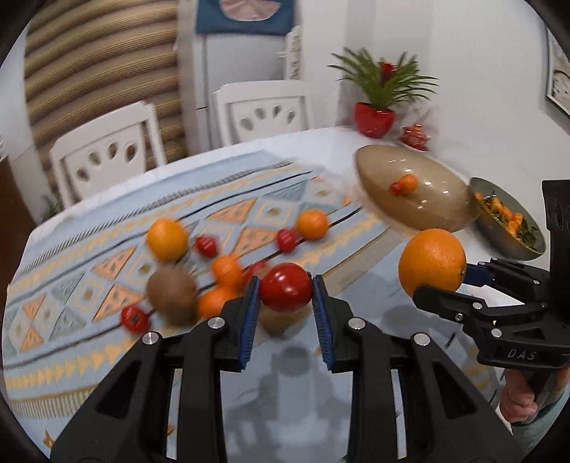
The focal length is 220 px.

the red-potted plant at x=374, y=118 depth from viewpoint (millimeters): 630
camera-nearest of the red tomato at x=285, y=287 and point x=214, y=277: red tomato at x=285, y=287
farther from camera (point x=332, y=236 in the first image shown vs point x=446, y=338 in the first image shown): point x=332, y=236 in the first image shown
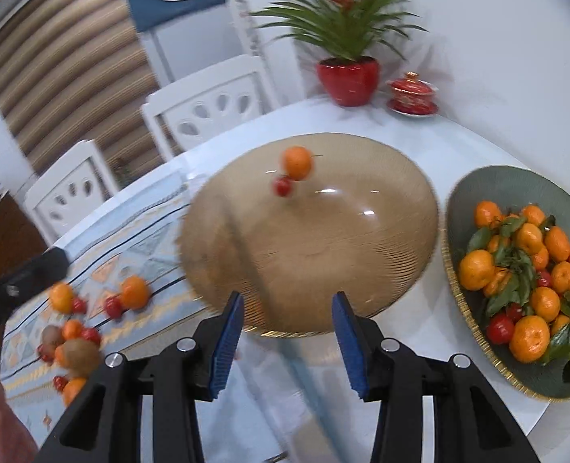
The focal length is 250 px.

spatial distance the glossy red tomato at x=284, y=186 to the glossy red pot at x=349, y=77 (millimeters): 342
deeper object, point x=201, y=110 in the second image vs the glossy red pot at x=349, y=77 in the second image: point x=201, y=110 in the second image
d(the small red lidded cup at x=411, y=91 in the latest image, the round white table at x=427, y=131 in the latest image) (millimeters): 87
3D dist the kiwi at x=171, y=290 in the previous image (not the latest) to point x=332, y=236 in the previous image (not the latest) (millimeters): 217
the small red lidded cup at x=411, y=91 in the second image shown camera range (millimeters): 392
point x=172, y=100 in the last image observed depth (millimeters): 566
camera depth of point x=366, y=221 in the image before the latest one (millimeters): 324
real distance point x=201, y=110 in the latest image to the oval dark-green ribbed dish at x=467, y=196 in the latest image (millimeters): 665
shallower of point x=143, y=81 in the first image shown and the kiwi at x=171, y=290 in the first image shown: kiwi at x=171, y=290 in the first image shown
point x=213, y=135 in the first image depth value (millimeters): 1057
